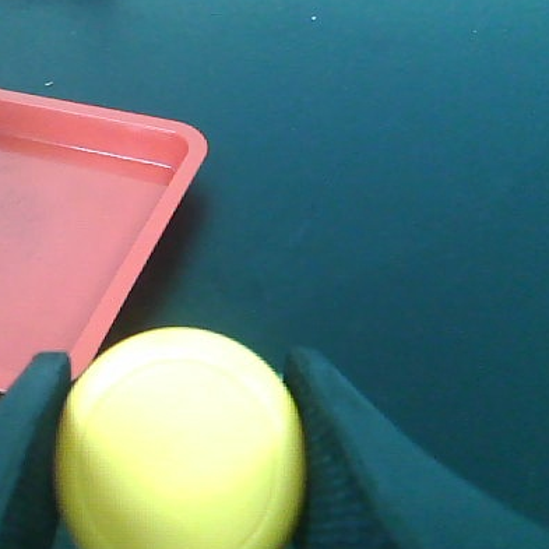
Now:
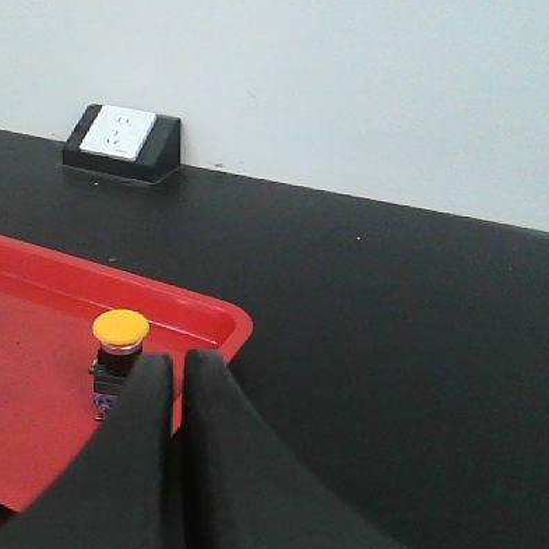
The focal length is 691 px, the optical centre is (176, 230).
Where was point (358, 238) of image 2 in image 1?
[313, 18]
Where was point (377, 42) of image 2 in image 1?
out of view
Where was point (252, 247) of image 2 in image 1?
[199, 47]
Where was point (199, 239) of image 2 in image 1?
[140, 45]
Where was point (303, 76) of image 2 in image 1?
out of view
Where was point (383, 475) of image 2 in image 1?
[351, 284]
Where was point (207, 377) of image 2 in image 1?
on the gripper
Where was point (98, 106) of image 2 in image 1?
out of view
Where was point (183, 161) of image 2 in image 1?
out of view
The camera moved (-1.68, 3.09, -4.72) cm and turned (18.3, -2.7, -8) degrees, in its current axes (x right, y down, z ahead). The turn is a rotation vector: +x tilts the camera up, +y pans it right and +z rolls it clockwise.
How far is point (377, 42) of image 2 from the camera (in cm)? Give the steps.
Same point in image 1: out of view, so can't triangulate
Depth by eye: about 82.0 cm
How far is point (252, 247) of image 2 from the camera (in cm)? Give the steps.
Same point in image 1: (199, 47)
Lens distortion: small
Without the rotation = (199, 47) rotated by (-18.3, 2.7, 8) degrees = (240, 278)
Parallax in y = 278 - 247 = 31 px
Pixels from centre = 278 - 230 = 48 px
Depth = (focal length * move down - pixels from centre * move ahead) / parallax = (691 * 3.09 - 48 * (-4.72)) / 31 = (2135.19 - (-226.56)) / 31 = 2361.75 / 31 = 76.2 cm
